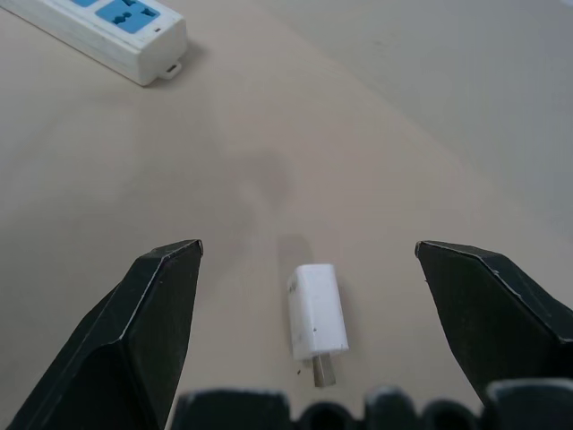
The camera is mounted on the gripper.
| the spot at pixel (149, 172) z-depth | 23.7 centimeters. |
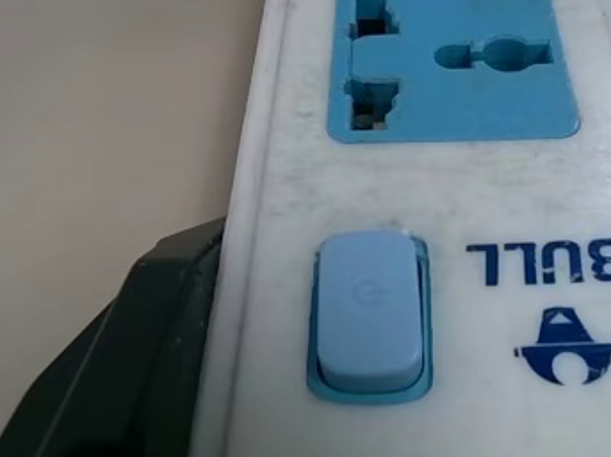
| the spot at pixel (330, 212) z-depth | 8.2 centimeters. |
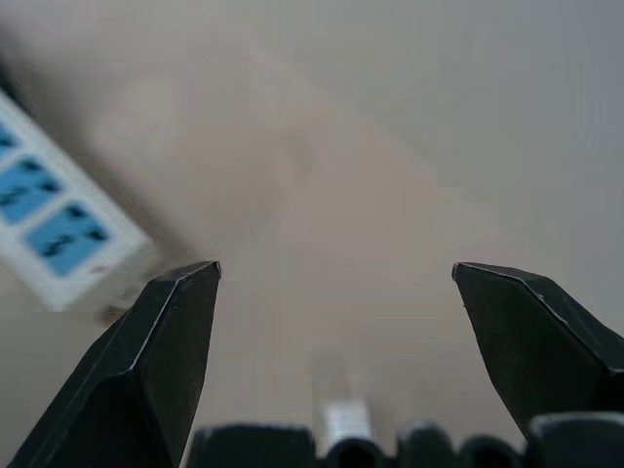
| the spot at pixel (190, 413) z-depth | 7.6 centimeters. |
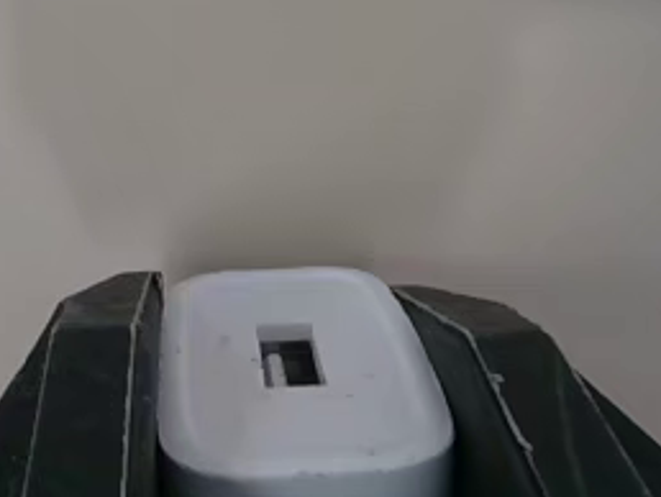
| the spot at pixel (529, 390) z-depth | 7.4 centimeters. |
